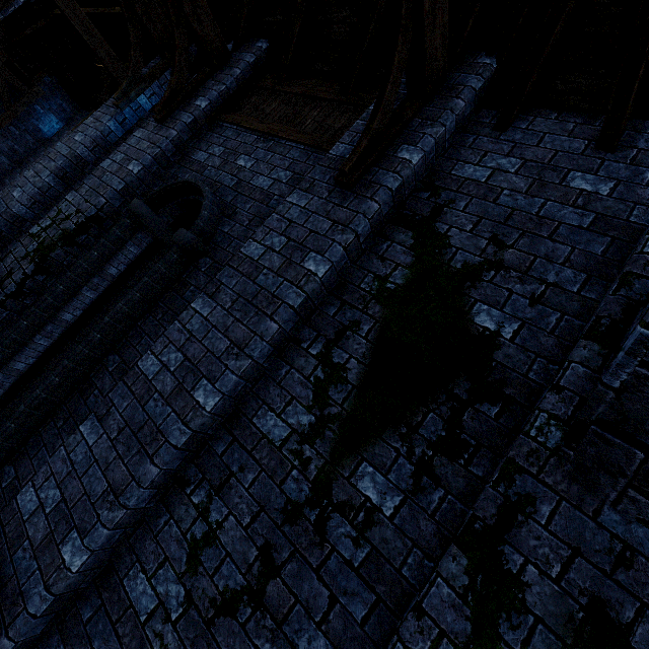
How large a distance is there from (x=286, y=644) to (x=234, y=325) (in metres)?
2.29

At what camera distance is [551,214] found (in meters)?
2.79

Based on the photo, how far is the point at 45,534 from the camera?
261 centimetres

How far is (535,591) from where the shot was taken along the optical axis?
162cm

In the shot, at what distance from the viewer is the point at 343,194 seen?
3.25m

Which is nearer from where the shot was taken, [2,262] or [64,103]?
[2,262]

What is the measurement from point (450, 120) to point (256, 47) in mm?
4081

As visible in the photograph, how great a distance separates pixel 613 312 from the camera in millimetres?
2049

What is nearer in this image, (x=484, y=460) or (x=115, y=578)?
(x=484, y=460)

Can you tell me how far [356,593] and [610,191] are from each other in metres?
3.63

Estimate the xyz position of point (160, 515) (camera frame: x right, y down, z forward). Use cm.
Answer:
(-136, 158, 269)

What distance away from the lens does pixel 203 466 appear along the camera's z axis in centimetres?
276

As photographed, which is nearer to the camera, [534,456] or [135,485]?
[534,456]

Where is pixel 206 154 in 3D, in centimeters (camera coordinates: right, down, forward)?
(-180, -259, 495)

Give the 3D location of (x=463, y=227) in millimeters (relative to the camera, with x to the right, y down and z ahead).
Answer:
(1287, -894, 2994)

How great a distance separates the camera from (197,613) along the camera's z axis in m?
2.29

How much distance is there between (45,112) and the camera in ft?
50.8

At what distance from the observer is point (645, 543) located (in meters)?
1.57

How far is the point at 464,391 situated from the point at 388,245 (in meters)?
1.54

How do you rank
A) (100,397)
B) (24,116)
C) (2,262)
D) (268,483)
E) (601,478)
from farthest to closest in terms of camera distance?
(24,116) > (2,262) > (100,397) > (268,483) > (601,478)

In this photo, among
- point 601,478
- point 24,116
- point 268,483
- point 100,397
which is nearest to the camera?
point 601,478

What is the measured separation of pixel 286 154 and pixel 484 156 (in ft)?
7.96

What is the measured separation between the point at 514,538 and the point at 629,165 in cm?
312
